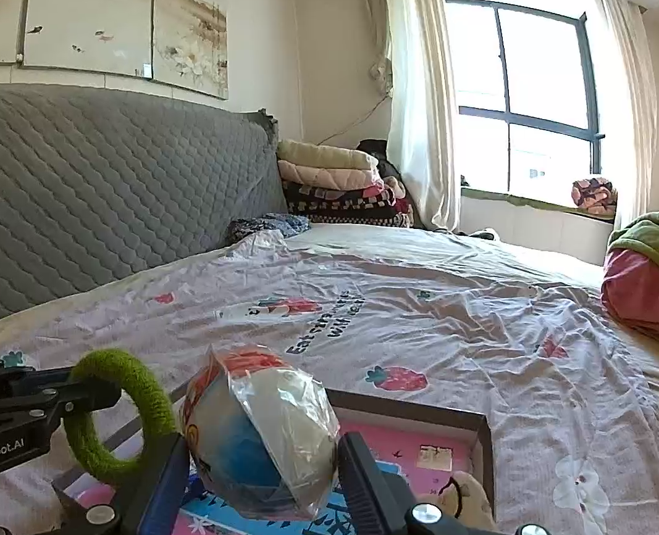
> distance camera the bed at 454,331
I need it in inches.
23.0 in.
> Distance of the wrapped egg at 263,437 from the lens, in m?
0.095 m.
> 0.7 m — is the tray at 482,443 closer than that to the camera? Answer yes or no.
Yes.
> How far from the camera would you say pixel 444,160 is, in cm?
249.4 cm.
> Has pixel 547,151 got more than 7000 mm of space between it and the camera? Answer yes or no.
No.
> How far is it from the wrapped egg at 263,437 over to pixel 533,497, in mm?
278 mm.
